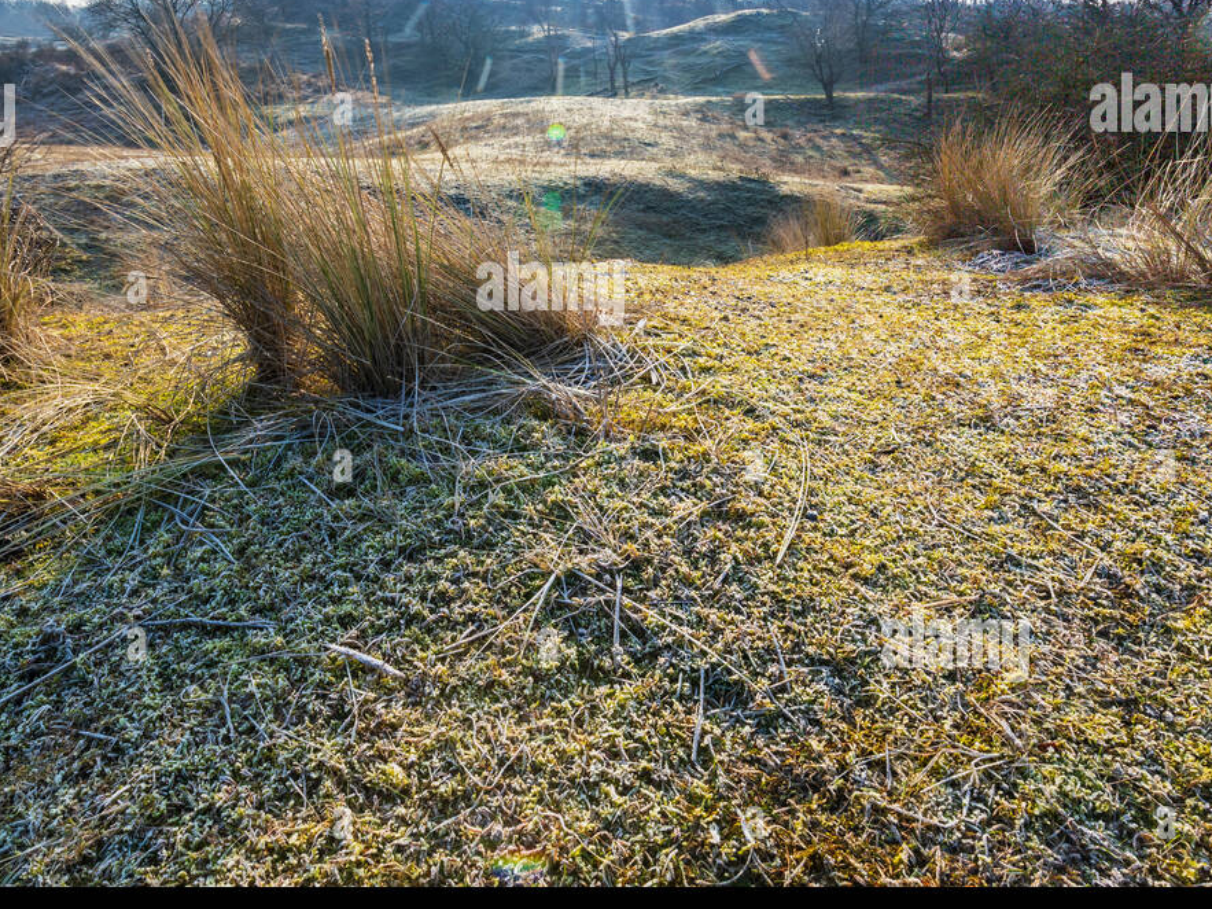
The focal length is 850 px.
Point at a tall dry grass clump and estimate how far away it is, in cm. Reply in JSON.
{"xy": [317, 227], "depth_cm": 172.6}
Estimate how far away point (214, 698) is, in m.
1.264
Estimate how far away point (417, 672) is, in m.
1.286
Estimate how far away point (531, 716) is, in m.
1.240
